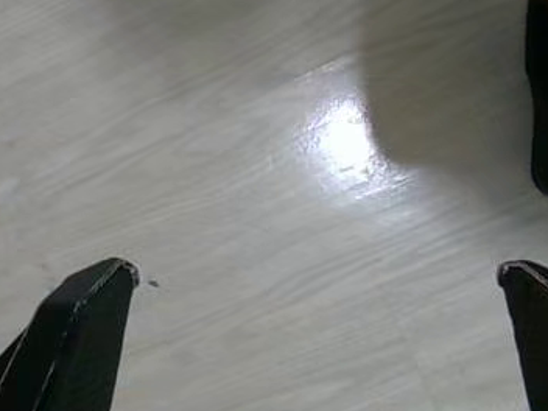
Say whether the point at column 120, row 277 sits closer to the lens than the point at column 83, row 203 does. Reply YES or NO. YES
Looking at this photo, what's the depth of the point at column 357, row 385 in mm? Close to 579 mm.
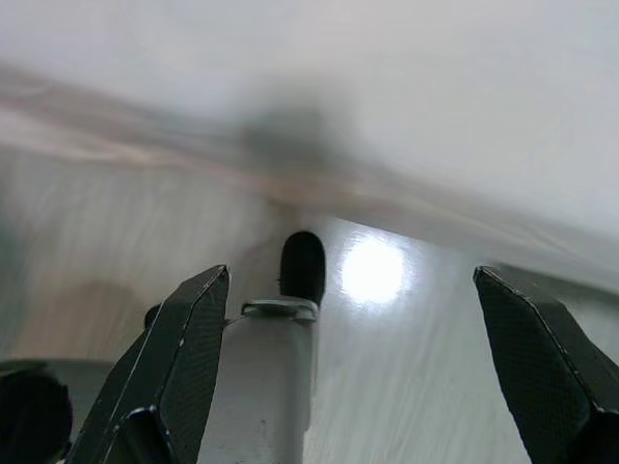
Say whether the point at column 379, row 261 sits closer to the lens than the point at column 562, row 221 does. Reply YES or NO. NO
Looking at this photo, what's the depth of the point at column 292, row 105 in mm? Close to 202 mm.
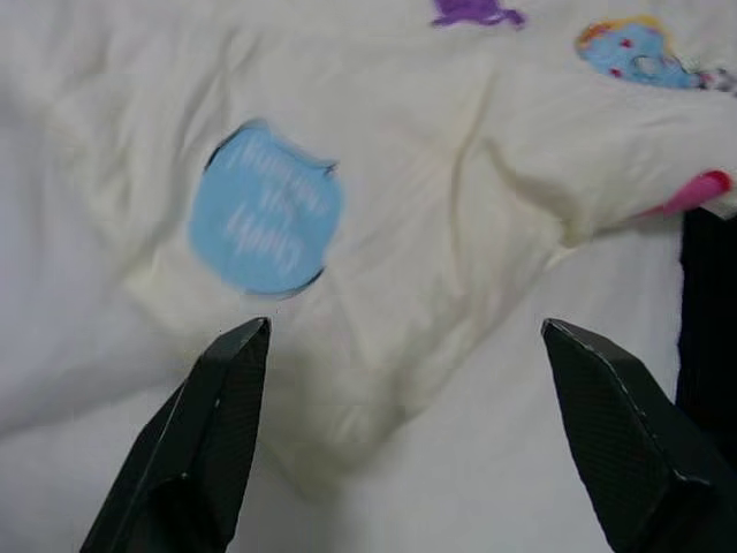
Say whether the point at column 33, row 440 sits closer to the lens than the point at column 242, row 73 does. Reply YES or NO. YES
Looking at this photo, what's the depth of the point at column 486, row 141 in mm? Close to 282 mm.
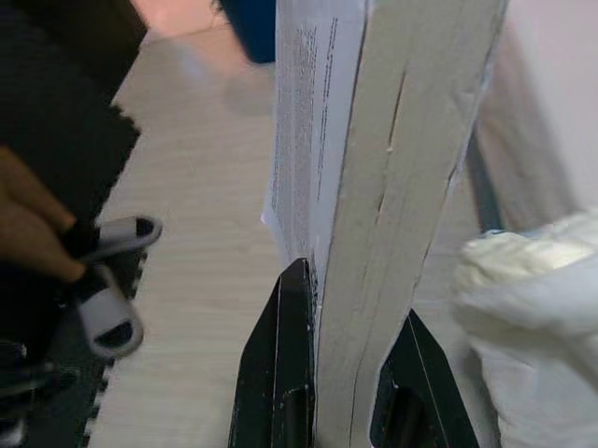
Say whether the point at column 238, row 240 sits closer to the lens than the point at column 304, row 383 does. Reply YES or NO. NO
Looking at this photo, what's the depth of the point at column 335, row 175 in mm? Close to 60 mm.
